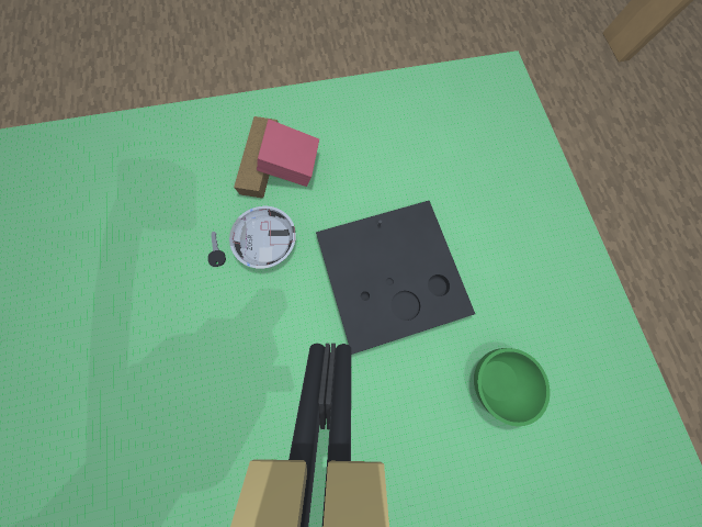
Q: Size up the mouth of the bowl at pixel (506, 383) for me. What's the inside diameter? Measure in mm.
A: 74
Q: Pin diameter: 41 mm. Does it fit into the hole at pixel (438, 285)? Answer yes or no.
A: No.
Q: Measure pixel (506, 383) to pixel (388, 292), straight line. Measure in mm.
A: 183
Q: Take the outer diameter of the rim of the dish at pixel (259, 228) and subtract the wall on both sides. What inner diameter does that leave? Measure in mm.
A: 81
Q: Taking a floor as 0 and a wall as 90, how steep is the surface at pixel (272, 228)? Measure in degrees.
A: 0
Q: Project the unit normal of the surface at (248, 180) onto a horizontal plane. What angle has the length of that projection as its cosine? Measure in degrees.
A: 90
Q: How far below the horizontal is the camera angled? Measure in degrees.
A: 77
